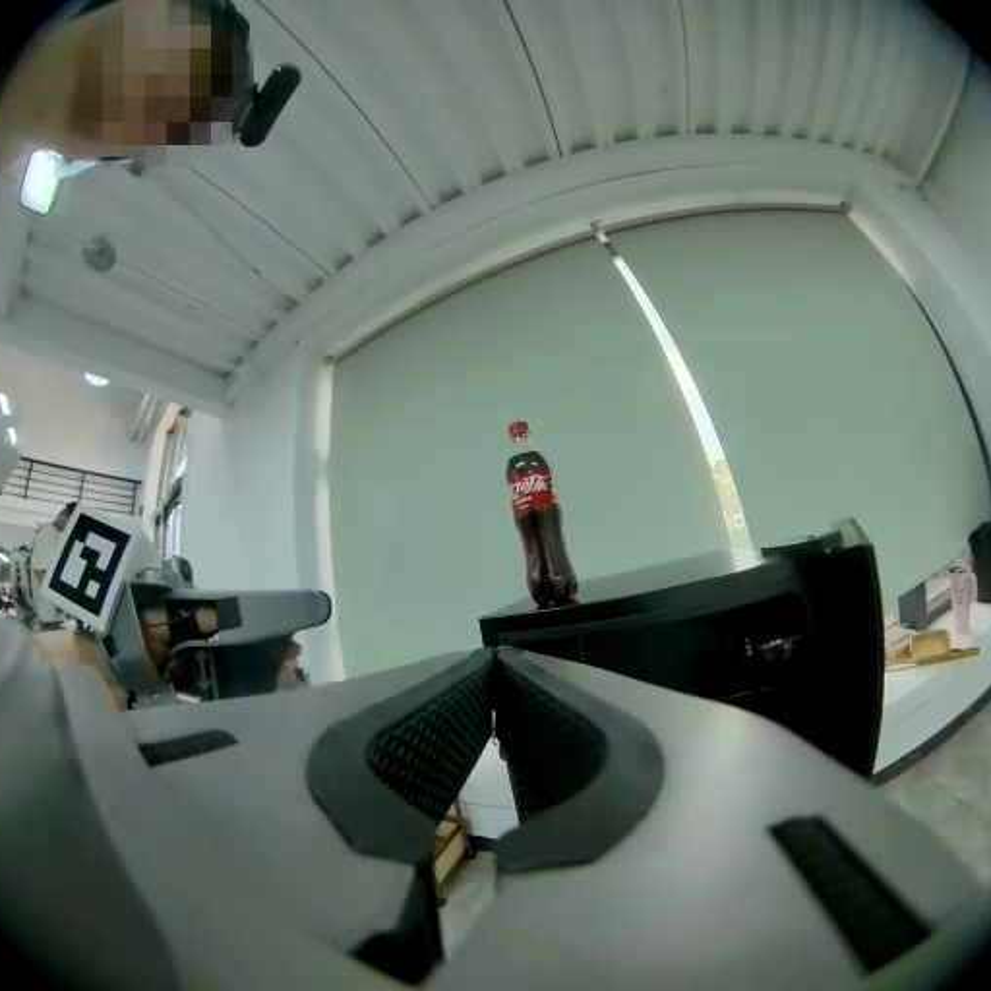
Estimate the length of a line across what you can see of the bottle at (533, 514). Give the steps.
Physical size ≈ 5.9 cm
Edges: (513, 519), (560, 509)
Size in pixels = sqrt((560 - 513)^2 + (519 - 509)^2) = 48 px
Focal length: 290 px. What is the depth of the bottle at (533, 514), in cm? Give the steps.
Depth = focal length * physical size / size in pixels = 290 * 5.9 / 48 = 35.6 cm
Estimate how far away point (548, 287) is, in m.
1.214
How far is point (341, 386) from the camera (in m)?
1.595
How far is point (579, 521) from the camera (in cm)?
100.6
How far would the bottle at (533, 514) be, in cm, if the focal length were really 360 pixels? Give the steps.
Depth = focal length * physical size / size in pixels = 360 * 5.9 / 48 = 44.2 cm
